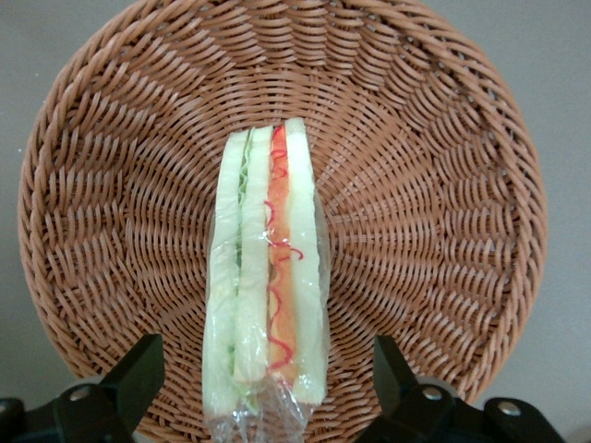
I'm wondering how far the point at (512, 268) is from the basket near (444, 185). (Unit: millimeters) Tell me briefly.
64 mm
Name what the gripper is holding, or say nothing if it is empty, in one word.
Nothing
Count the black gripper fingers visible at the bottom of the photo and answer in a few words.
Two gripper fingers
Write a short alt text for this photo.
Wrapped sandwich in a round wicker basket
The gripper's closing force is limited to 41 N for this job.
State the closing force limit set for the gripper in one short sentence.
The closing force limit is 41 N.
